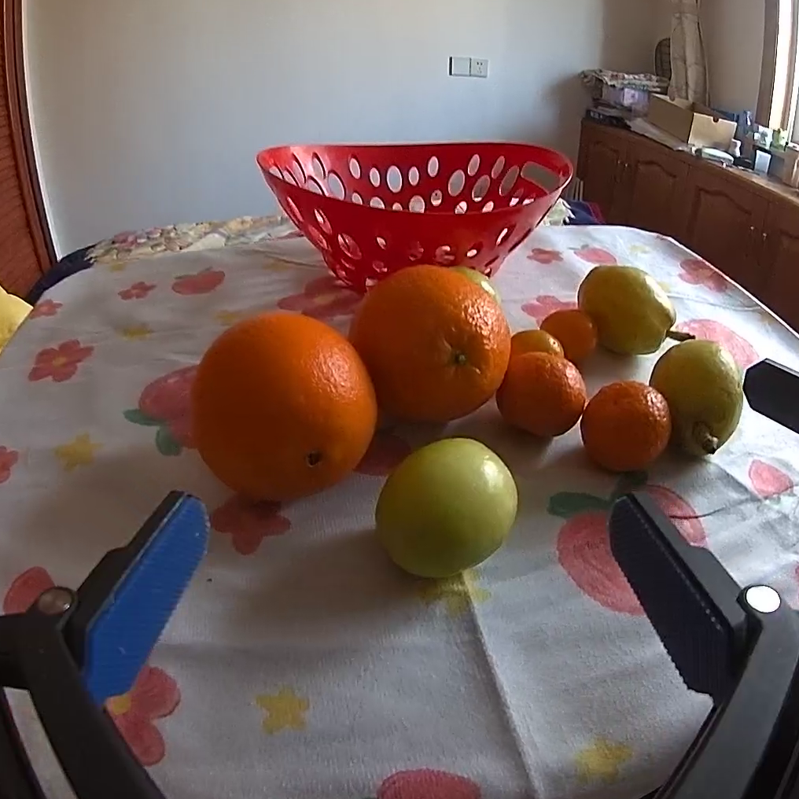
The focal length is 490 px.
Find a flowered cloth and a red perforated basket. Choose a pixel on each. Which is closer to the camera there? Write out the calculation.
Flowered cloth: at (338, 662), depth ~ 14.7 cm
Red perforated basket: at (413, 214), depth ~ 27.0 cm
Comparison: 14.7 < 27.0
Closer: flowered cloth
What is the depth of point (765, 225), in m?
1.15
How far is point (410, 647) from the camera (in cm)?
15.3
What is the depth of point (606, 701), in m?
0.13
